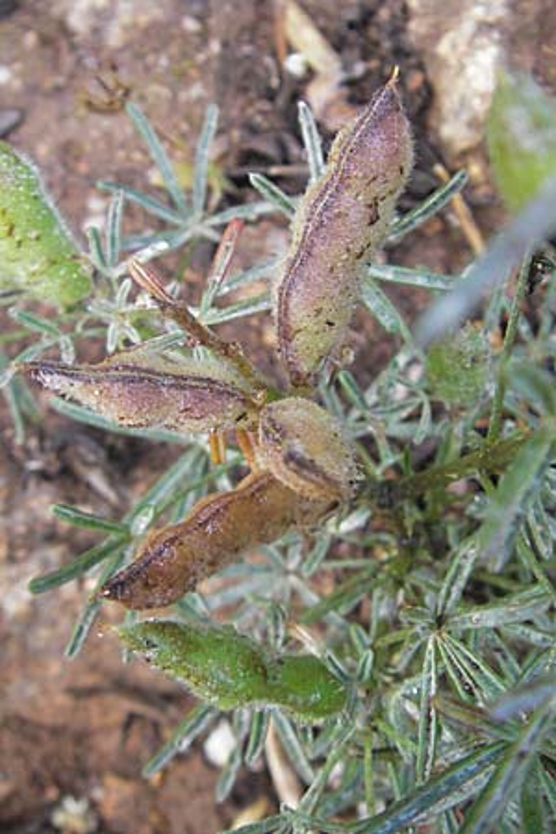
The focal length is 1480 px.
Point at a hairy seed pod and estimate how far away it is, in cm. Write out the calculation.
Position in the image: (341, 234)
Edges: (290, 379), (393, 82)
Apparent size = √((393 - 290)² + (379 - 82)²) = 314 px
Physical size ≈ 4.7 cm
Distance = focal length · physical size / apparent size = 1480 · 4.7 / 314 = 22.2 cm
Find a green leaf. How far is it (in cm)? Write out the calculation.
Position in the image: (76, 566)
Edges: (30, 590), (125, 540)
Apparent size = √((125 - 30)² + (590 - 540)²) = 107 px
Physical size ≈ 1.8 cm
Distance = focal length · physical size / apparent size = 1480 · 1.8 / 107 = 24.9 cm
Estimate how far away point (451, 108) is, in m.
0.33
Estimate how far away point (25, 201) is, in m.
0.24
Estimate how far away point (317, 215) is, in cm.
21.9
